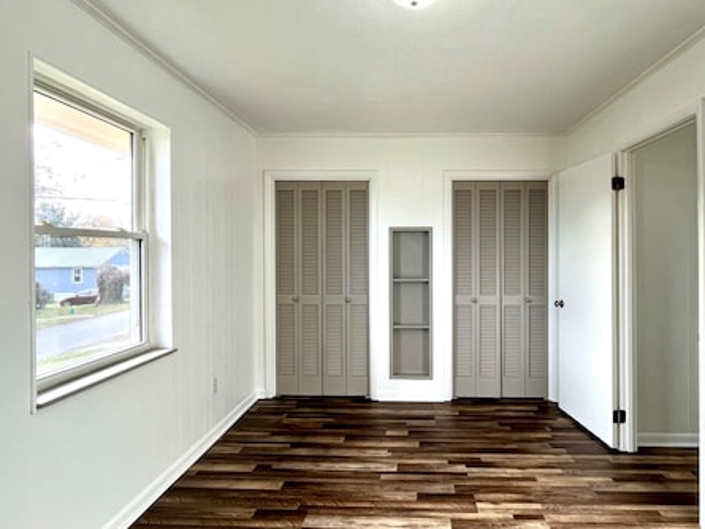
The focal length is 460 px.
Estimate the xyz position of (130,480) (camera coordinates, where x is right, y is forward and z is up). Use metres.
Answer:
(-1.10, 2.51, -1.09)

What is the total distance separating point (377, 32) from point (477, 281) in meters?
2.60

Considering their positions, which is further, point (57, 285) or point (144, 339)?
point (144, 339)

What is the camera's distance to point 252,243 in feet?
14.3

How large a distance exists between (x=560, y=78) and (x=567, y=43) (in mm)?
516

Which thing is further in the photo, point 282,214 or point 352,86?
point 282,214

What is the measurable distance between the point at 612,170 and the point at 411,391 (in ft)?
8.46

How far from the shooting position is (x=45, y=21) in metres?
1.89

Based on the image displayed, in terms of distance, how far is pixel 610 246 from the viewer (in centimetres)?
299

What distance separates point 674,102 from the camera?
2.27 meters

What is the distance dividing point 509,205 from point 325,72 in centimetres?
223

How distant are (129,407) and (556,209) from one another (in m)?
3.49

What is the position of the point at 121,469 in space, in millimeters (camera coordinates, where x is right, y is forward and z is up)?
(-1111, 2430, -998)

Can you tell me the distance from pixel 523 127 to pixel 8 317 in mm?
3672

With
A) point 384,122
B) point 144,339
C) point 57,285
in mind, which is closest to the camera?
point 57,285

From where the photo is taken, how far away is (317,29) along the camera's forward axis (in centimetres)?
220

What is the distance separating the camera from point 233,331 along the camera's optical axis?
153 inches

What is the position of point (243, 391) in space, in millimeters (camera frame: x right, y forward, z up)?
(-912, 4129, -1089)

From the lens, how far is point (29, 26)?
1.82 metres

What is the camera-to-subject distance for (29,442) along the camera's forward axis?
6.13 feet

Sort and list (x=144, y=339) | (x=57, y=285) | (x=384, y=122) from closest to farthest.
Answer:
(x=57, y=285)
(x=144, y=339)
(x=384, y=122)

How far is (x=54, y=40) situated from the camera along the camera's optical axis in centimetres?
194

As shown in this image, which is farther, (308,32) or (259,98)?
(259,98)
